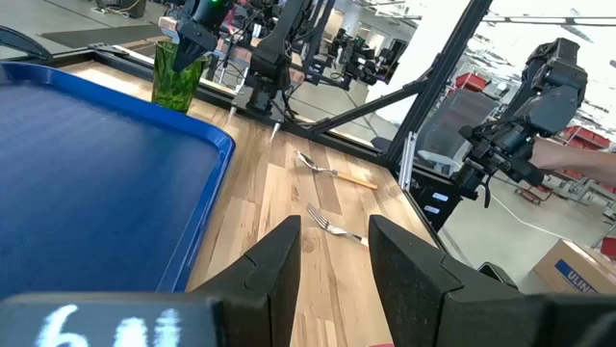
Find which of the point at (430, 289) and the point at (108, 200) lies farther from the camera.
point at (108, 200)
How far is the point at (485, 70) from where the picture was taken? In cm, please. Leave out the unit.
443.2
What's the range from the camera to the point at (179, 232)? In cm, please. Leave out the unit.
33.2
hey which is further back, the point at (20, 20) or the point at (324, 234)
point at (20, 20)
how far away is the point at (186, 155) from the point at (108, 200)
In cm, please. Leave out the unit.
15.7
In this image, is the point at (186, 155) over 80 centimetres away from the camera? Yes or no?
no
Straight-line distance, the point at (179, 232) to the point at (485, 70)? In cm, please. Leave out the unit.
513.1
